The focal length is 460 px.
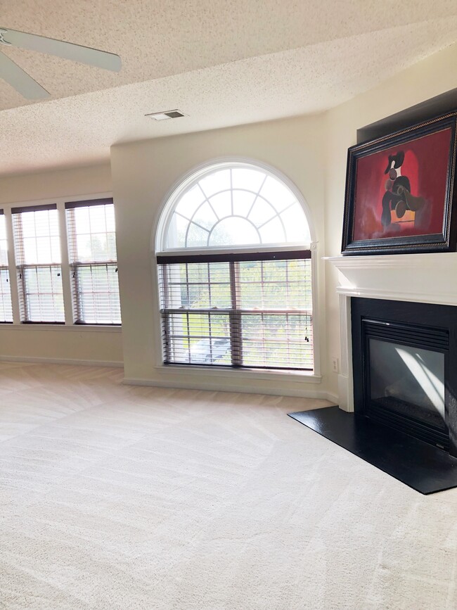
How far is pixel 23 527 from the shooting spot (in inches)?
101

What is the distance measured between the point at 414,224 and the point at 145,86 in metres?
2.16

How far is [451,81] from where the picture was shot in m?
2.99

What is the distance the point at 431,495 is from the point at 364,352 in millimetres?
1501

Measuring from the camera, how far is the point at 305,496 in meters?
2.75

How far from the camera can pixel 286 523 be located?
2.48 m

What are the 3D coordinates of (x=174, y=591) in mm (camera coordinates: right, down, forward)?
(-231, 1230, 1999)

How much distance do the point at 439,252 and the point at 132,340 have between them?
136 inches

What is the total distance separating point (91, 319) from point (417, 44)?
16.5ft

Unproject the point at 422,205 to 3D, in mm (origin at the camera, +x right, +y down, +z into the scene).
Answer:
(1342, -689, 3209)

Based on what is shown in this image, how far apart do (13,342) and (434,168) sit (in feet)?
20.5

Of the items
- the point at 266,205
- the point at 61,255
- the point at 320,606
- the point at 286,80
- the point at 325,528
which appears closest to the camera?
the point at 320,606

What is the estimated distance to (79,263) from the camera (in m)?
6.36

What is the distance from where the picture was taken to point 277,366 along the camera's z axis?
4.74 metres

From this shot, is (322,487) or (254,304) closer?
(322,487)

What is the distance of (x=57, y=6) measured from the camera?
231 cm

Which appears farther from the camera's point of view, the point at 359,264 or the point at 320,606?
the point at 359,264

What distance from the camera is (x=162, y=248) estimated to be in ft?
16.9

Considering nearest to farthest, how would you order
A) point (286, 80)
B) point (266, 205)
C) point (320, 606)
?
1. point (320, 606)
2. point (286, 80)
3. point (266, 205)

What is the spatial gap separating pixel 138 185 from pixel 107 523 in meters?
3.58

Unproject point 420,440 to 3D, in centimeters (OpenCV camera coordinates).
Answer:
(142, 100, 343)

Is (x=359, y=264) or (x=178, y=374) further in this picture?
(x=178, y=374)

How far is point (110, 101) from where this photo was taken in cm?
366
